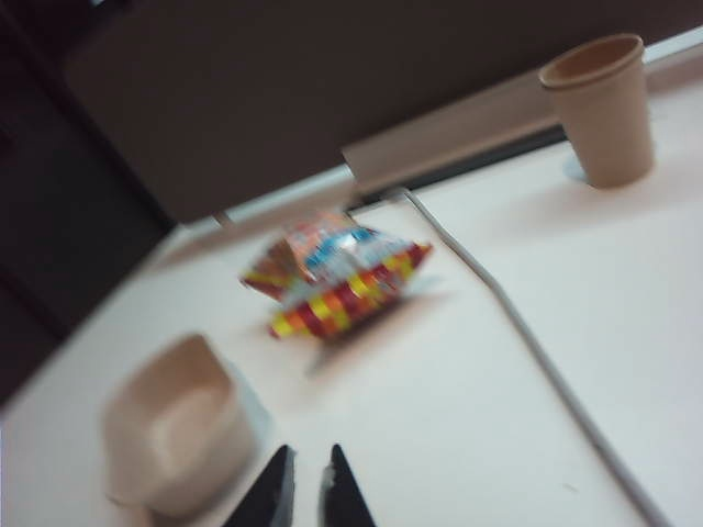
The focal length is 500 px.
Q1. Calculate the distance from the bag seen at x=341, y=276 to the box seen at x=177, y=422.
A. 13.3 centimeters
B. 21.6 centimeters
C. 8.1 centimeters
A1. B

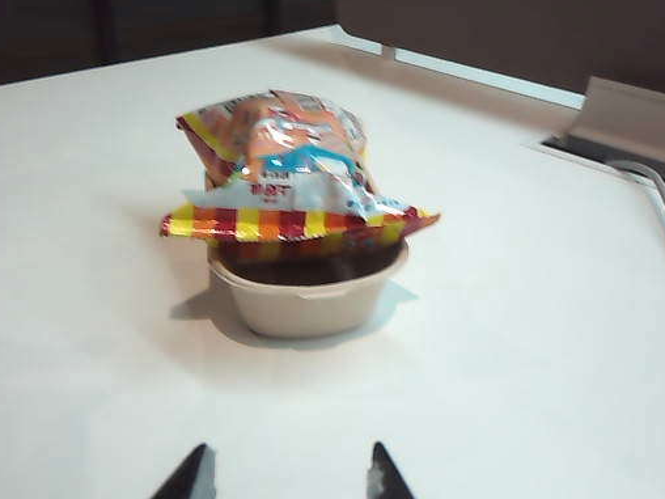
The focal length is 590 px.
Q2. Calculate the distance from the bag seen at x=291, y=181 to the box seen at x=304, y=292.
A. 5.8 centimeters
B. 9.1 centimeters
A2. A

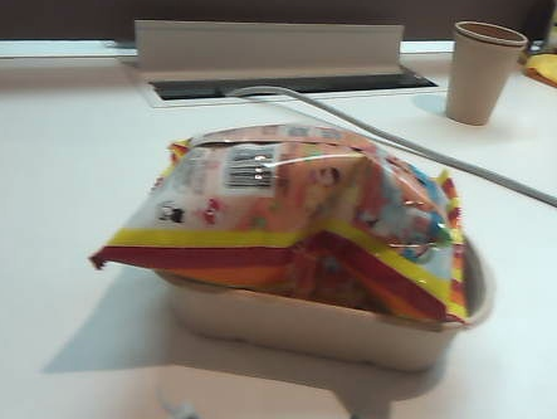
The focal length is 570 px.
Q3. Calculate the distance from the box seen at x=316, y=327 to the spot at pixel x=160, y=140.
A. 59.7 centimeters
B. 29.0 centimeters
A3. B

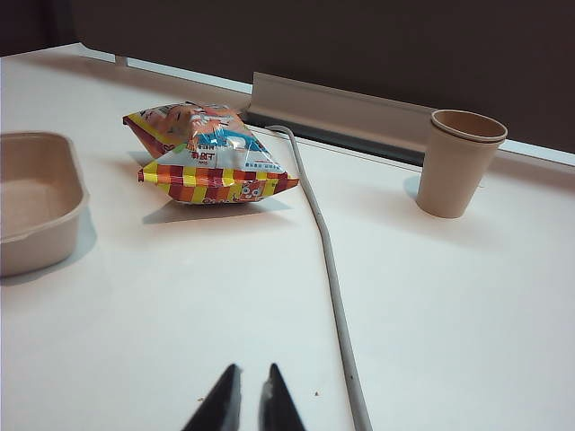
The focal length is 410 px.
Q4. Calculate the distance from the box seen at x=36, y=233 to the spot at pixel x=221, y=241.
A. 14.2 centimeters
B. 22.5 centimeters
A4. A

